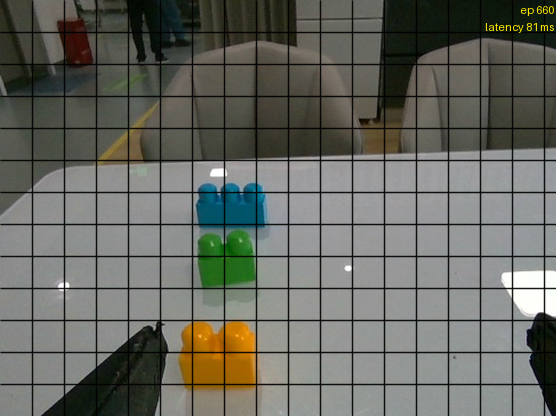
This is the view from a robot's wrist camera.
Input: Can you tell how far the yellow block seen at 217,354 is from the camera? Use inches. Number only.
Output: 14.7
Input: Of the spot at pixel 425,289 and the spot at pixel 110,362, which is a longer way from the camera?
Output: spot at pixel 425,289
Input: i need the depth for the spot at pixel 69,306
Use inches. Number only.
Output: 20.4
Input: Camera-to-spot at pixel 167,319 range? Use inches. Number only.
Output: 19.1
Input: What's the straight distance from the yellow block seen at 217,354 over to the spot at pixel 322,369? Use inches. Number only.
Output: 4.0
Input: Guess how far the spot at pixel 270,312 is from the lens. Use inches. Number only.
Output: 19.1
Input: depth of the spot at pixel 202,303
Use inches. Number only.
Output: 19.9
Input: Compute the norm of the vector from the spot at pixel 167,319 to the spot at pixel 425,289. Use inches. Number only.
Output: 11.3
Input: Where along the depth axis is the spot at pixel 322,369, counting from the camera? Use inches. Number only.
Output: 16.2
